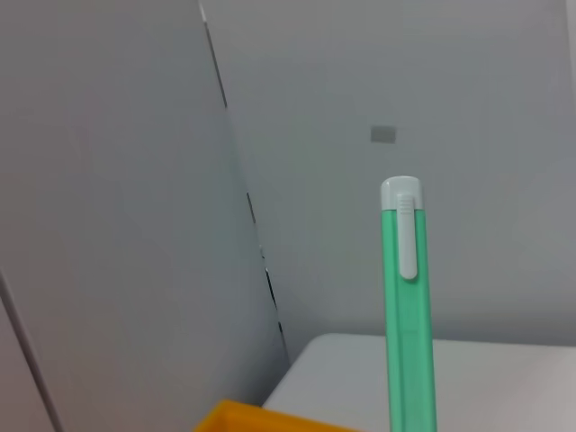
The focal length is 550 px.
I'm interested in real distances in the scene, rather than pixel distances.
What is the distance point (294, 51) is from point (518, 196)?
0.983 feet

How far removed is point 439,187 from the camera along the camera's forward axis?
63.3cm

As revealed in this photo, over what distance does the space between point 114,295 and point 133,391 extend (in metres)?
0.09

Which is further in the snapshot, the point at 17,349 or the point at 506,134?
the point at 506,134

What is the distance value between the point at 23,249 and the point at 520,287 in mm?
525

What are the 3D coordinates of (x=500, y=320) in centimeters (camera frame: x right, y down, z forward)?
(26.2, 12.3, 66.2)

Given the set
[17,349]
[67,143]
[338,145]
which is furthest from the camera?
[338,145]

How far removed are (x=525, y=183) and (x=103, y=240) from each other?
44.1cm

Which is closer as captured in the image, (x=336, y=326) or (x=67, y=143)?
(x=67, y=143)

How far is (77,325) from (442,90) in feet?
1.42

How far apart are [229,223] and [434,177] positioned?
0.24m

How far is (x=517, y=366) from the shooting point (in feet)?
1.96

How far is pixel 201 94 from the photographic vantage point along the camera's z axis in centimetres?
62.0

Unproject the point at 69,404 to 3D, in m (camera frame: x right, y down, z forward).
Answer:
(-0.160, 0.140, 0.417)

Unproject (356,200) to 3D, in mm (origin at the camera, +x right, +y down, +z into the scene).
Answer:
(92, -22, 672)

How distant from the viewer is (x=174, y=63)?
0.58m

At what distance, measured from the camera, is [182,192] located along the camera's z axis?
1.867 feet

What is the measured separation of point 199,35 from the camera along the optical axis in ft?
2.06

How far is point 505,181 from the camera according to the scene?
607 mm

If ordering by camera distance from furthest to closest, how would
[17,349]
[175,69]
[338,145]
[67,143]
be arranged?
[338,145], [175,69], [67,143], [17,349]

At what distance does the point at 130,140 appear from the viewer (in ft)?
1.65

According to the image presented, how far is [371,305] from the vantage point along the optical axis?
71.6 centimetres

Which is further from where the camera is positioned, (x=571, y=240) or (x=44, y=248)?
(x=571, y=240)
